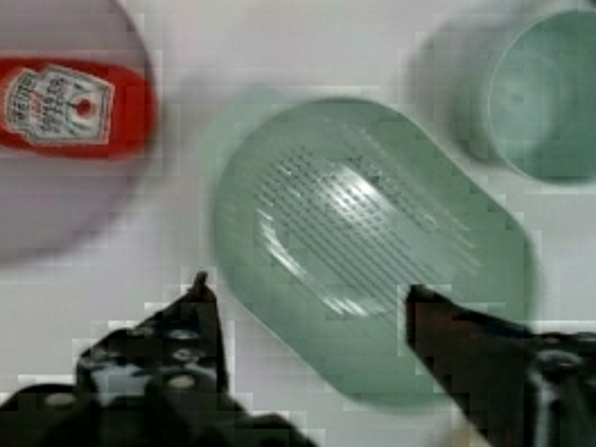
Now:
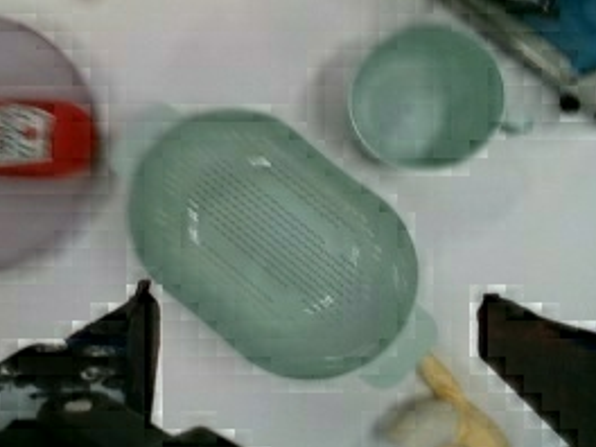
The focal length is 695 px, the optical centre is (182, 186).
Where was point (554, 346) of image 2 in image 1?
on the gripper
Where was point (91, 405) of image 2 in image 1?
on the gripper
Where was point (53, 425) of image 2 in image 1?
on the gripper
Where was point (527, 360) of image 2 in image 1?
on the gripper
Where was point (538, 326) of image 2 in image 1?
on the gripper
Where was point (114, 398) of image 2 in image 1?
on the gripper
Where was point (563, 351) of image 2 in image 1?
on the gripper
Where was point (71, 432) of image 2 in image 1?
on the gripper
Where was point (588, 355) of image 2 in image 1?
on the gripper
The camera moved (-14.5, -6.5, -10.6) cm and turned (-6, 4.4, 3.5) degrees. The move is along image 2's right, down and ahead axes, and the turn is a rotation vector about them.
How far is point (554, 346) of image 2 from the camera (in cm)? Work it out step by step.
Match in image 1: it moves with the camera, so can't triangulate
Depth ≈ 14.1 cm
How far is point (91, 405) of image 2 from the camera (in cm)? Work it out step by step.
Match in image 1: it moves with the camera, so can't triangulate
Depth ≈ 10.2 cm
